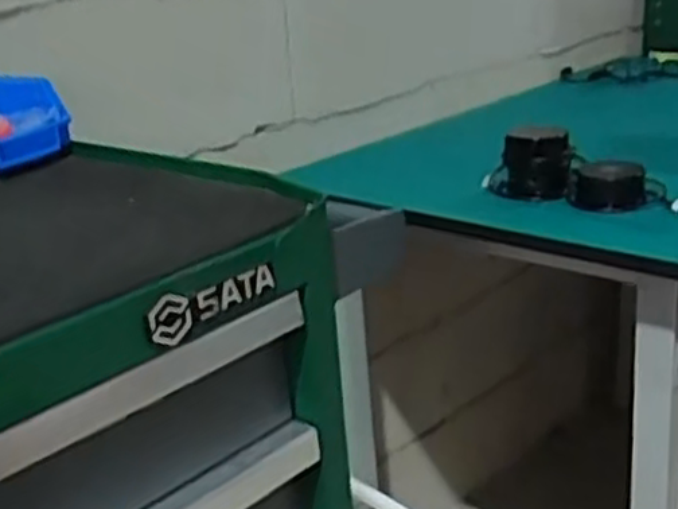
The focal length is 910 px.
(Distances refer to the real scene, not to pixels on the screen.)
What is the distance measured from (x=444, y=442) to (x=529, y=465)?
0.197 meters

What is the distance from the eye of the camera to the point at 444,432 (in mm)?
1736

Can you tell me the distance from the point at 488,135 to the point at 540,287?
36.0 cm

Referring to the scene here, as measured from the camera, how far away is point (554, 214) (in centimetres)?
99.1

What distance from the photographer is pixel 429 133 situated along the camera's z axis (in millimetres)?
1426

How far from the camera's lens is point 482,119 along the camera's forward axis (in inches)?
58.70

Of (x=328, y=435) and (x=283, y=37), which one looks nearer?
(x=328, y=435)

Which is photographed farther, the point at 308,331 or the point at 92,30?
the point at 92,30

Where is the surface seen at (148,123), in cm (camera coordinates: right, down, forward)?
(-25.5, -17.6, 121.5)

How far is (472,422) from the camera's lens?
175.8 cm

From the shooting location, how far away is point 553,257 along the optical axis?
0.963m

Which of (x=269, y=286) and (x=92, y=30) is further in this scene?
(x=92, y=30)

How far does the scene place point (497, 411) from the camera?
1769 millimetres

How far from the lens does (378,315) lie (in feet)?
5.200

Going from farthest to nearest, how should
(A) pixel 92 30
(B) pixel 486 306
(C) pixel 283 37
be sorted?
(B) pixel 486 306, (C) pixel 283 37, (A) pixel 92 30

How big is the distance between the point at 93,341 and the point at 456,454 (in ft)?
4.423

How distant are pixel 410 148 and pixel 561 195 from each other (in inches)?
13.87

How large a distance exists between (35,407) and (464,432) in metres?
1.352

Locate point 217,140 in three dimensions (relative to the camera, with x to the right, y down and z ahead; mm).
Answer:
(-165, -154, 1231)

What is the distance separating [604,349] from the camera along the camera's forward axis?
175.1cm

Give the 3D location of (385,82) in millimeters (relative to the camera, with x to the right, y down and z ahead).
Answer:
(77, -285, 1527)

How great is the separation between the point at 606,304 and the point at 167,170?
1136 millimetres

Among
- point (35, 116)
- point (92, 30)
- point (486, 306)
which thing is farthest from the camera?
point (486, 306)
